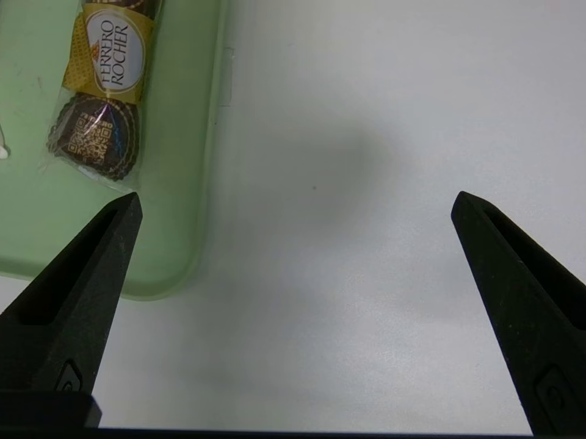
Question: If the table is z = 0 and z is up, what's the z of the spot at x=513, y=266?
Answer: Approximately 0.128 meters

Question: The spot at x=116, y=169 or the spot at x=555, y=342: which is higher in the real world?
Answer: The spot at x=555, y=342

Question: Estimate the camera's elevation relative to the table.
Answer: Approximately 0.217 meters

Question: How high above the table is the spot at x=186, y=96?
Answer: Approximately 0.000 meters

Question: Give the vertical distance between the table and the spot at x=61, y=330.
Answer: Approximately 0.156 meters

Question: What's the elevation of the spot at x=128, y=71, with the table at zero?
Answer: Approximately 0.032 meters

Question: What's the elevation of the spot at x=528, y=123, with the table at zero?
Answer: Approximately 0.000 meters

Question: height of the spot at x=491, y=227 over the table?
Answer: Approximately 0.117 meters

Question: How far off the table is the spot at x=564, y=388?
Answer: Approximately 0.146 meters

